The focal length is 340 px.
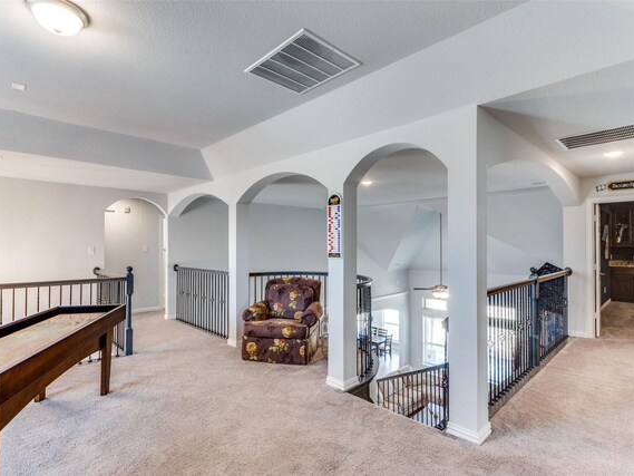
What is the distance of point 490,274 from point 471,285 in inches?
282

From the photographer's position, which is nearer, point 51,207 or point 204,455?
point 204,455

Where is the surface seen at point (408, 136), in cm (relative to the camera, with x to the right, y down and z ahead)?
(78, -87, 289)

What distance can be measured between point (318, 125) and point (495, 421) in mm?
2991

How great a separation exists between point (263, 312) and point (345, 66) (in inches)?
124

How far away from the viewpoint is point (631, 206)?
788 cm

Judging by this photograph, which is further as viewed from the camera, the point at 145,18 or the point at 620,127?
the point at 620,127

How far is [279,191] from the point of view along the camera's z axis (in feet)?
20.7

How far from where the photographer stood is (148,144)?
430cm

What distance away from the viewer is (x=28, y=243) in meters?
5.11

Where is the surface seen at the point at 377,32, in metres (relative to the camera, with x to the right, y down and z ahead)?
(0.37, -1.27, 2.09)

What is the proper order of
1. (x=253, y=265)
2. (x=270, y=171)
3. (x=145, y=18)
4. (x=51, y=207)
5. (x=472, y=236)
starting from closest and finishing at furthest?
(x=145, y=18) → (x=472, y=236) → (x=270, y=171) → (x=51, y=207) → (x=253, y=265)

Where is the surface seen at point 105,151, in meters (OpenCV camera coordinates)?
(-2.50, -1.03, 3.99)

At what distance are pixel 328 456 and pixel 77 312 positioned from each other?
8.66ft

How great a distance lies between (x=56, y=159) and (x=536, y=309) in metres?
5.81

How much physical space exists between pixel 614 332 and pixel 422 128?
204 inches

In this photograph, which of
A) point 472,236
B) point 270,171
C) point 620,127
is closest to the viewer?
point 472,236

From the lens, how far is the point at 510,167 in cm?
434

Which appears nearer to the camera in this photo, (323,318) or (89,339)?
(89,339)

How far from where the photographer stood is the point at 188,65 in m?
2.48

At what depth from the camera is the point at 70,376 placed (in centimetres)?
358

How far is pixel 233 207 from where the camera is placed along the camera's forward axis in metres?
4.88

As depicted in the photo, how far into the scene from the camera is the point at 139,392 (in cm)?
319
